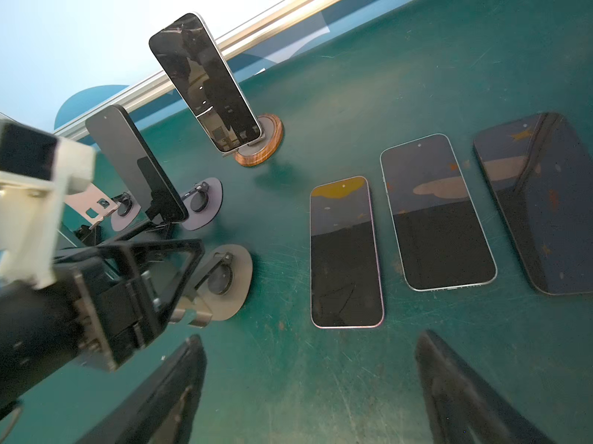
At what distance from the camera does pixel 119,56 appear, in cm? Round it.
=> I'd estimate 48 cm.
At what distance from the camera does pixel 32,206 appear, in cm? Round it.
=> I'd estimate 15 cm.
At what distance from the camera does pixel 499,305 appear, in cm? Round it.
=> I'd estimate 19 cm.
